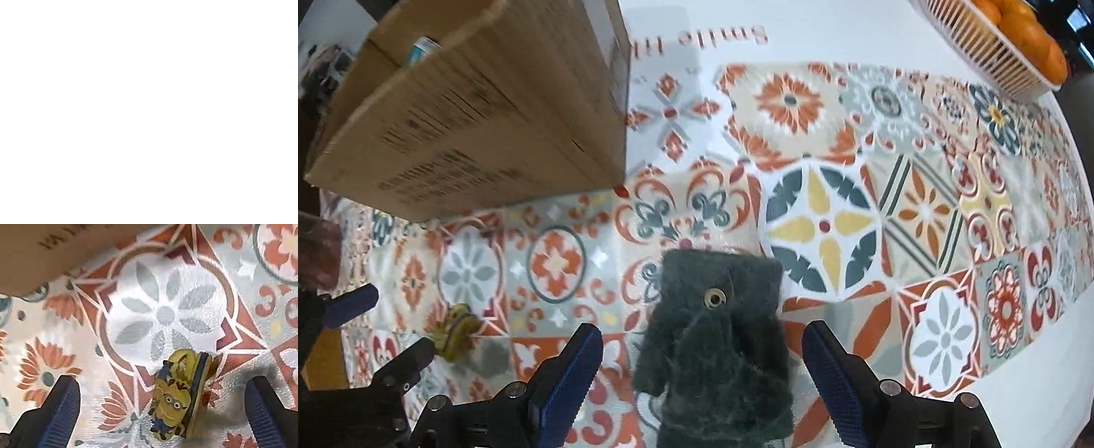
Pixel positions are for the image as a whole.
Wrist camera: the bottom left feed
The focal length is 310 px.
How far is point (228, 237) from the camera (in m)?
0.189
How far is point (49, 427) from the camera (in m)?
0.087
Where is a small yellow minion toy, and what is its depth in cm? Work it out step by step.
Pixel: (179, 397)
Endpoints: (152, 387), (201, 402)
Size in the image = sqrt((201 - 152)^2 + (402 - 387)^2) = 51 px
Real size ≈ 2.8 cm
Depth = focal length * real size / size in the image = 310 * 2.8 / 51 = 17.0 cm
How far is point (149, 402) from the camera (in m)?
0.187
